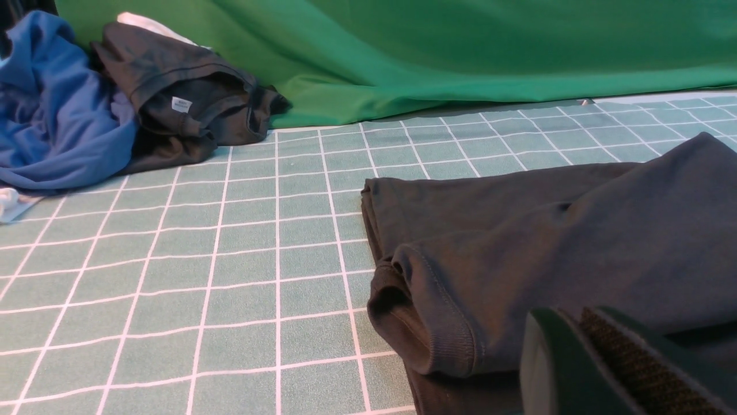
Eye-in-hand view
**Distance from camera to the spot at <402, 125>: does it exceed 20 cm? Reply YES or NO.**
YES

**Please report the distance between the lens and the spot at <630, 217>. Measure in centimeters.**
Looks like 37.5 cm.

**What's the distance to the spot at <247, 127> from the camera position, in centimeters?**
Estimated at 56.7 cm.

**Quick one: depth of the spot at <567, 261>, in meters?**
Around 0.325 m.

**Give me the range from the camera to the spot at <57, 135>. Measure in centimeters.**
Around 49.2 cm.

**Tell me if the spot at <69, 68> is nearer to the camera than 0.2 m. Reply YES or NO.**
NO

